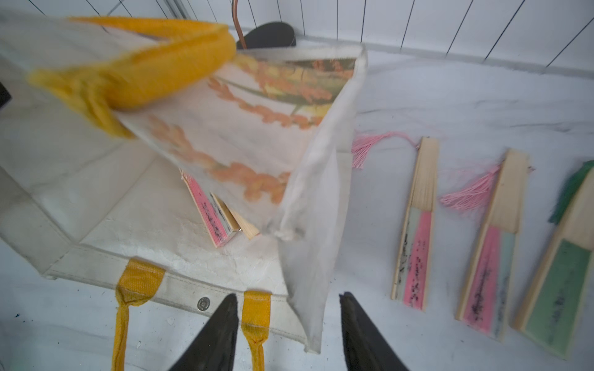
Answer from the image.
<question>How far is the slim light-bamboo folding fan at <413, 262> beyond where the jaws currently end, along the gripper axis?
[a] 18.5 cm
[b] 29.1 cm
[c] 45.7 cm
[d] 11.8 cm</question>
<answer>[d]</answer>
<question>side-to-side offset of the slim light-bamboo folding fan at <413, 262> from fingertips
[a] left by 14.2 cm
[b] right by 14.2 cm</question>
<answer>[b]</answer>
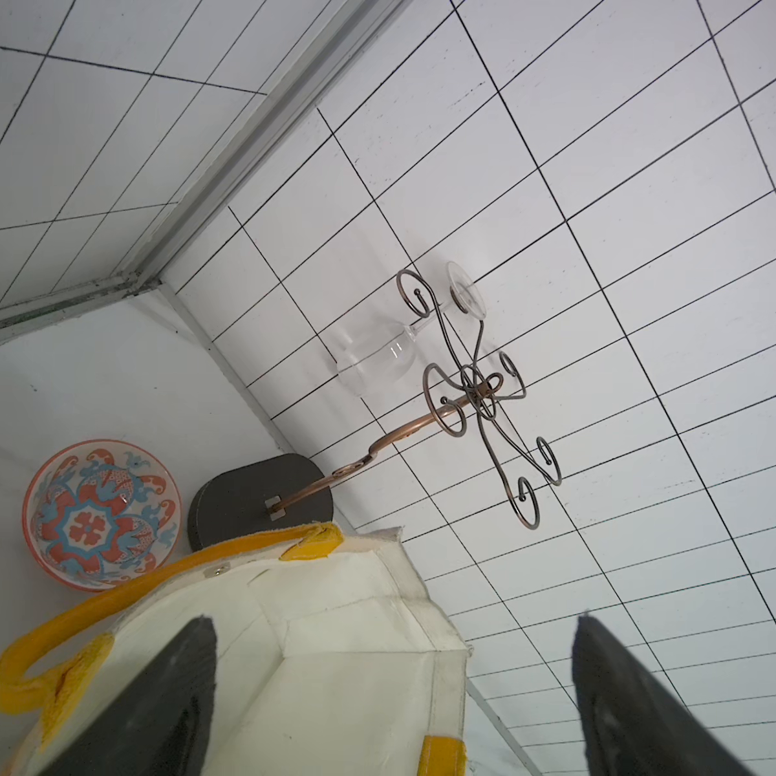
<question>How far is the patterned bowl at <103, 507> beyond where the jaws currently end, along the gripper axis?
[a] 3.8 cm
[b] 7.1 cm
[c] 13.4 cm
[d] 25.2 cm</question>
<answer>[d]</answer>
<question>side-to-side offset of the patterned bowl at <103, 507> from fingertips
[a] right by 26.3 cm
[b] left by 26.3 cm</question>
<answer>[b]</answer>
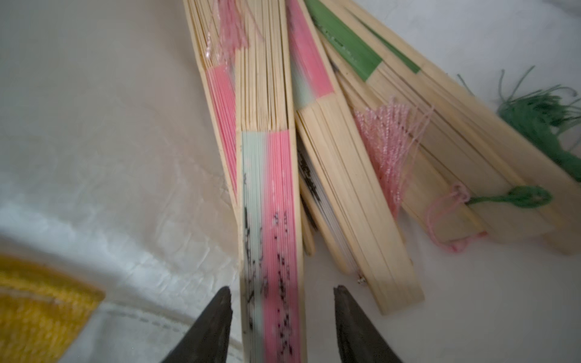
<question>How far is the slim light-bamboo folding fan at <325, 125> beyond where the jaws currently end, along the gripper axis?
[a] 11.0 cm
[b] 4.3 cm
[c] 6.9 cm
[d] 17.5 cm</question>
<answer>[b]</answer>
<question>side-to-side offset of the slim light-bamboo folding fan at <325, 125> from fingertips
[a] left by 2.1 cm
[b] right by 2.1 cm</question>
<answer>[b]</answer>
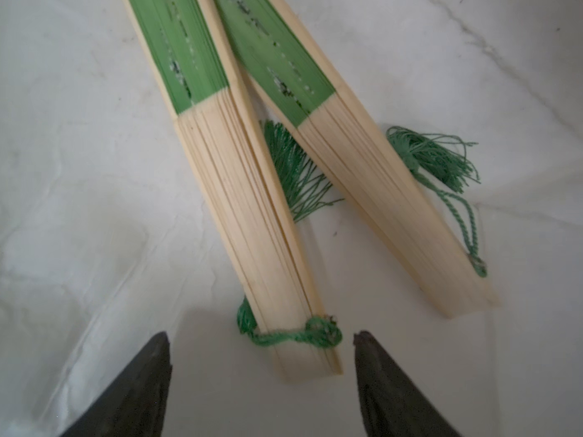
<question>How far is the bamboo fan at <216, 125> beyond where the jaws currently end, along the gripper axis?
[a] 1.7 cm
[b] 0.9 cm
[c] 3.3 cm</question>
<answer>[c]</answer>
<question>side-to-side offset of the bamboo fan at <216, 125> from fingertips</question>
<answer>left by 1.7 cm</answer>
